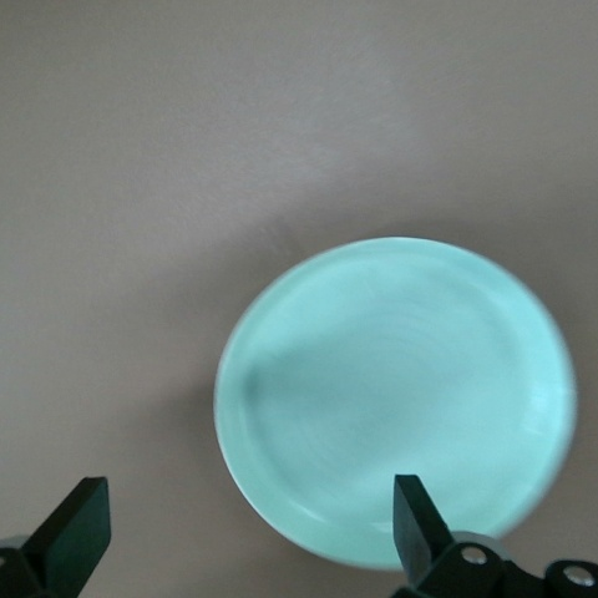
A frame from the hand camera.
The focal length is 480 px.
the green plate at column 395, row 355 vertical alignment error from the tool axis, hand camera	2.7 cm up
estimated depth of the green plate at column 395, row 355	25.7 cm
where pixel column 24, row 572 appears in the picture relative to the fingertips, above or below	below
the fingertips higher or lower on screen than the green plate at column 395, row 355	lower
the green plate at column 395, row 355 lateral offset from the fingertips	7.1 cm to the right
